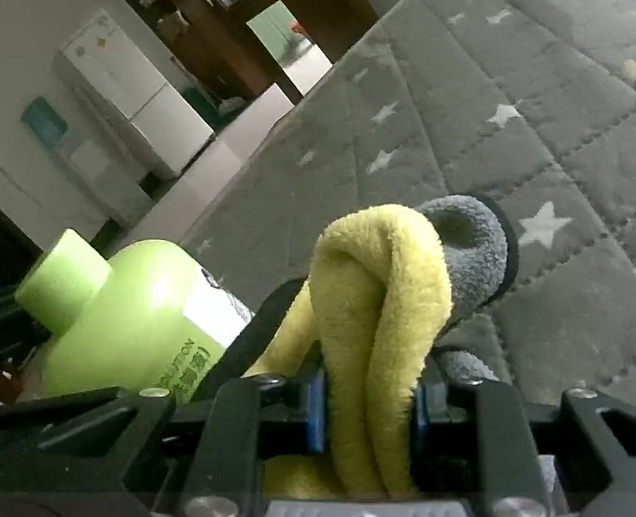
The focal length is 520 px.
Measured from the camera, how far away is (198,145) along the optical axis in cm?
404.2

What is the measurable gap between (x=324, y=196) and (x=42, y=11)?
4.373 meters

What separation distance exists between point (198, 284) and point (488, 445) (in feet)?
0.349

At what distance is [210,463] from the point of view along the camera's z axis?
0.068m

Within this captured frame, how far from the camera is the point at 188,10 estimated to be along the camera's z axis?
374.4 cm

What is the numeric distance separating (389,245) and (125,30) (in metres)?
4.496

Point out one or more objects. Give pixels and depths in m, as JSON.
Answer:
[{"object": "folded yellow-and-grey cloth", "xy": [387, 308], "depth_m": 0.103}]

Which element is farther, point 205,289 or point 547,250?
point 547,250

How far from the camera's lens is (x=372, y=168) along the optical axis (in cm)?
31.3

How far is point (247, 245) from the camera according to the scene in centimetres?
36.3

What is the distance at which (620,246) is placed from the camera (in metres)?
0.156

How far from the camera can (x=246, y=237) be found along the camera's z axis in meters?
0.374

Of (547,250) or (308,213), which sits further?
(308,213)

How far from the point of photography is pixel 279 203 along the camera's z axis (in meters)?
0.376

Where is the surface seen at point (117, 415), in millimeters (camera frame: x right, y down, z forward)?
(-34, 27, 82)

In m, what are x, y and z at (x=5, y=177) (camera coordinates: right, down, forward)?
(-2.552, -0.617, 3.694)

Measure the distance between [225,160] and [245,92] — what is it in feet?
2.071

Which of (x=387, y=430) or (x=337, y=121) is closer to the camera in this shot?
(x=387, y=430)
